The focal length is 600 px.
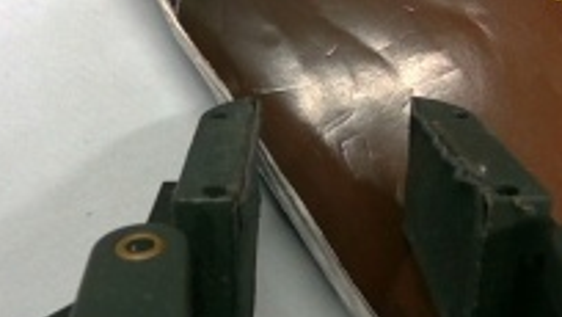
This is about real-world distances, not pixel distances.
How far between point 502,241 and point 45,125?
0.084 metres

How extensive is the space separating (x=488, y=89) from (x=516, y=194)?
0.185 feet

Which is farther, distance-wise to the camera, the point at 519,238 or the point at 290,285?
the point at 290,285

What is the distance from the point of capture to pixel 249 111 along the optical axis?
0.303 ft

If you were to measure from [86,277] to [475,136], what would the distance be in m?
0.056

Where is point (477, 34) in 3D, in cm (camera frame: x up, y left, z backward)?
(3.0, -4.7, -14.1)

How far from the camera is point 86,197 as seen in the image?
0.360 ft

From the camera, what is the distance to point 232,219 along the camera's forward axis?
0.232ft

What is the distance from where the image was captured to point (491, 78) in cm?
12.6

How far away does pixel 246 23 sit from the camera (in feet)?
0.408

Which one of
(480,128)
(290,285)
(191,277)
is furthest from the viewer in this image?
(290,285)

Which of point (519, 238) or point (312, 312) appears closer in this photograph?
point (519, 238)

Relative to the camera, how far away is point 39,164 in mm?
111

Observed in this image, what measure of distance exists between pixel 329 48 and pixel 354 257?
43mm

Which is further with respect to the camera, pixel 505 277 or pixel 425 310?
pixel 425 310

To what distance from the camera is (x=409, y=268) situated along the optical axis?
9.7cm

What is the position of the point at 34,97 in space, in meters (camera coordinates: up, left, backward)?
(0.012, 0.048, -0.116)

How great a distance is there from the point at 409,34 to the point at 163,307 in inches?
3.46

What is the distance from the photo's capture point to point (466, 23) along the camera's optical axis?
0.465 feet

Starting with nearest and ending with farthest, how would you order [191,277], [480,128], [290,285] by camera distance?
1. [191,277]
2. [480,128]
3. [290,285]

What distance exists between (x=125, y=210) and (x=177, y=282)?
0.050m

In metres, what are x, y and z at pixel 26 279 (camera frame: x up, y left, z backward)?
(-0.020, 0.043, -0.102)

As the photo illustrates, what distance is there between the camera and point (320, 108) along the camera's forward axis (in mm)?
108
